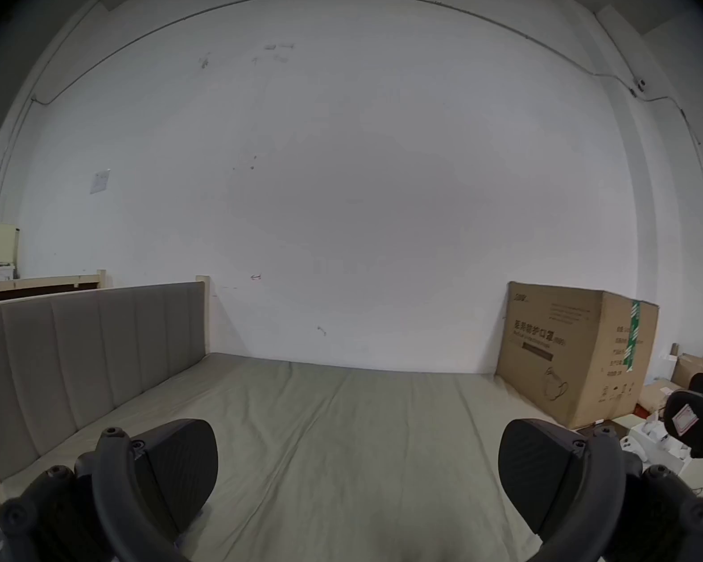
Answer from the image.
Which of the spot at pixel (363, 124) and the spot at pixel (237, 457) is at the greater distance from the camera?
Options: the spot at pixel (237, 457) | the spot at pixel (363, 124)
-> the spot at pixel (363, 124)
What depth does the camera see the spot at pixel (378, 109) at?
Options: 2.18 meters | 1.14 meters
-> 1.14 meters
depth of the spot at pixel (161, 242)
Options: 0.67 meters | 1.15 meters
-> 1.15 meters
For this photo, is the spot at pixel (245, 314) or the spot at pixel (439, 479) closer to the camera?
Options: the spot at pixel (439, 479) | the spot at pixel (245, 314)
-> the spot at pixel (439, 479)
Camera-to-spot at pixel (572, 220) range?
Options: 8.34 meters | 1.14 meters | 4.30 meters | 2.21 meters
-> 1.14 meters
